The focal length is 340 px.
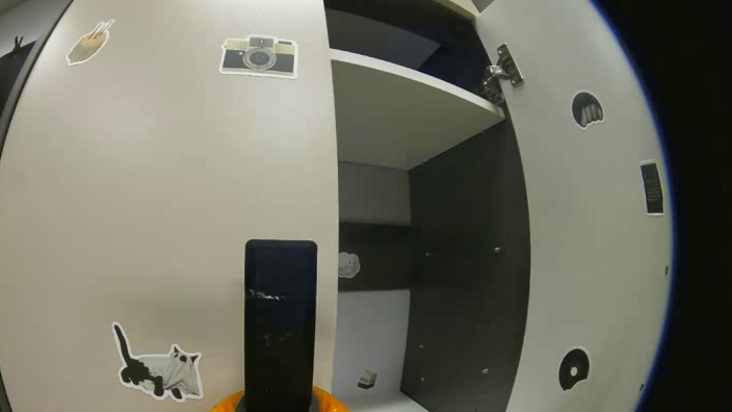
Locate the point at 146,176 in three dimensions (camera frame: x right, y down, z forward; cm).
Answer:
(-11.7, -2.2, 15.1)

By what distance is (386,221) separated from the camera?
0.575m

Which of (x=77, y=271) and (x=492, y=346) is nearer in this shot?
(x=77, y=271)

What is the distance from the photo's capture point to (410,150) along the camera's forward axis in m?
0.500

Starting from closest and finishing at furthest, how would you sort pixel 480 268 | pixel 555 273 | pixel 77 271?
pixel 77 271 → pixel 555 273 → pixel 480 268

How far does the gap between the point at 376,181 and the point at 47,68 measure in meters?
0.510

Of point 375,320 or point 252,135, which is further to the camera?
point 375,320

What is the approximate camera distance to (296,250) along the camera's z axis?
0.130m

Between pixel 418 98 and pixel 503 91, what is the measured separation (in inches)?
4.73

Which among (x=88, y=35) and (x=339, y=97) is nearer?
(x=88, y=35)

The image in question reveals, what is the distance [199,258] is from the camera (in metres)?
0.152

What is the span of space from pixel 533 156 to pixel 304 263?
30.6cm

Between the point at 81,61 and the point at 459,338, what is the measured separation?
21.12 inches

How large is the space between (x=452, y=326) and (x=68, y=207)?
0.468 m

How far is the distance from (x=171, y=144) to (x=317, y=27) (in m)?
0.150

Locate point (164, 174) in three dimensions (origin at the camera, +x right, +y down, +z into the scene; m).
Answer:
(-0.107, -0.023, 0.155)

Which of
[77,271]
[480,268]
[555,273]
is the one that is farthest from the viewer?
[480,268]

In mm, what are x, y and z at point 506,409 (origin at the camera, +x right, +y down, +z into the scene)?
(189, 250, 297)

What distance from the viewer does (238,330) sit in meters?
0.150

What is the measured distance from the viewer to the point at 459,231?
460 mm

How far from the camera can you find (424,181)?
0.548m

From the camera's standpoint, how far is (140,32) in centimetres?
17.1

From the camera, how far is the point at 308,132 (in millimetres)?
192
